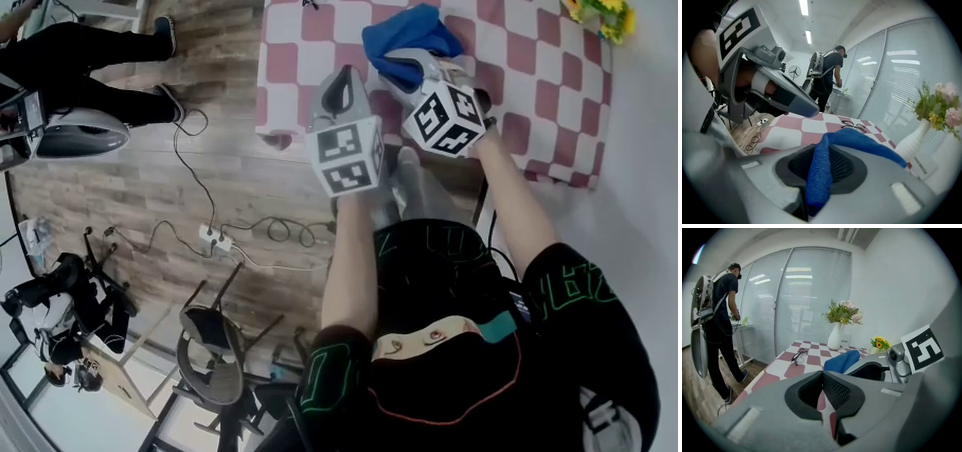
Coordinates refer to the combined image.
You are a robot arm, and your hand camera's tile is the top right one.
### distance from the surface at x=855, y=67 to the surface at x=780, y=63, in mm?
Approximately 1922 millimetres

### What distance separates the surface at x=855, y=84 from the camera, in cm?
Approximately 133 centimetres

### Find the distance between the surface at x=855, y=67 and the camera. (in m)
Approximately 1.40 metres

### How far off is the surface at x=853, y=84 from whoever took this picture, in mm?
Approximately 1420 millimetres

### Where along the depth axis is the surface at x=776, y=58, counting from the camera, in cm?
Approximately 7 centimetres

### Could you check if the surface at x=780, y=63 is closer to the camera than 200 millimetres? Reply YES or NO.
YES

